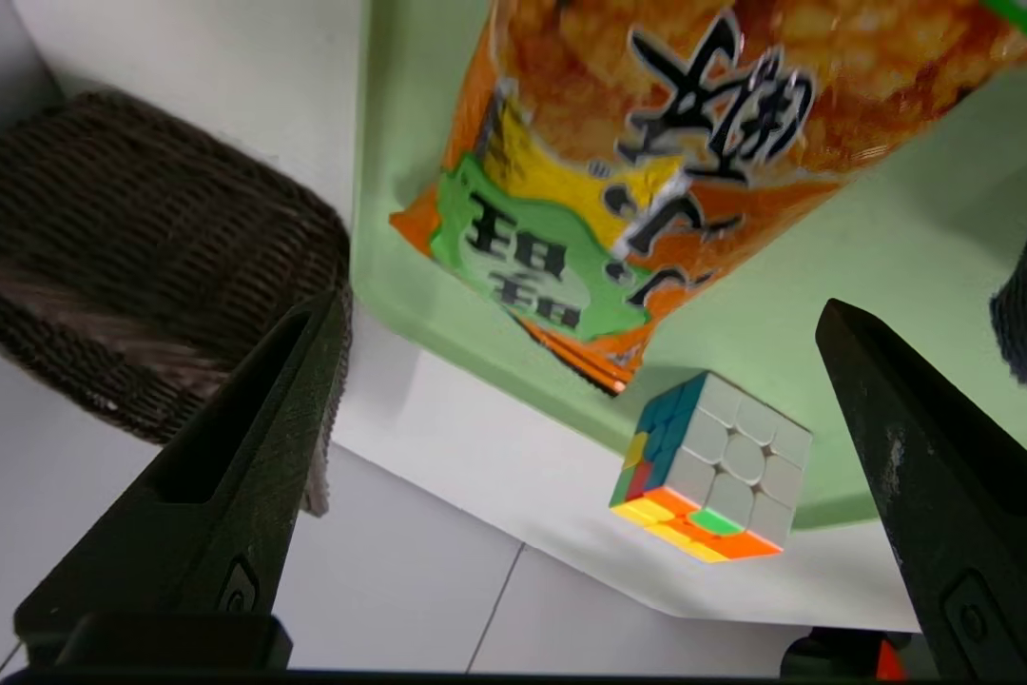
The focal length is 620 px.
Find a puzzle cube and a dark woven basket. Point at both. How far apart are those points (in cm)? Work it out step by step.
Puzzle cube: at (718, 450), depth ~ 24.7 cm
Dark woven basket: at (123, 248), depth ~ 22.6 cm
Difference in the image plane ~ 23.9 cm
Depth difference = 24.7 - 22.6 = 2.1 cm
Total distance = sqrt(difference in the image plane**2 + depth difference**2) = sqrt(23.9**2 + 2.1**2) = 24.0 cm
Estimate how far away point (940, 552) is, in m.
0.08
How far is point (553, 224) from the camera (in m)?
0.14
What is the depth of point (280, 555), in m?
0.09
